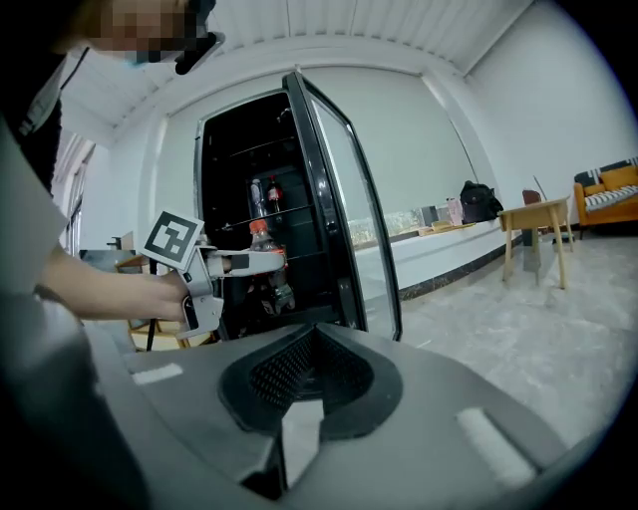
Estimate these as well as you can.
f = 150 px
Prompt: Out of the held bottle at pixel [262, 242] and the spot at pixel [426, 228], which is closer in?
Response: held bottle at pixel [262, 242]

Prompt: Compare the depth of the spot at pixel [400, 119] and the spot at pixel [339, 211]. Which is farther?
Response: spot at pixel [400, 119]

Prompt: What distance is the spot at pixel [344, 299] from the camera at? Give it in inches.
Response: 13.5

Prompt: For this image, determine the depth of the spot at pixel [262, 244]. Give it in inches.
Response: 9.2

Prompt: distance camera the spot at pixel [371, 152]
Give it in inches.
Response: 43.4

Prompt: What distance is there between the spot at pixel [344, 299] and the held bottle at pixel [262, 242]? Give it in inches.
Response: 8.9

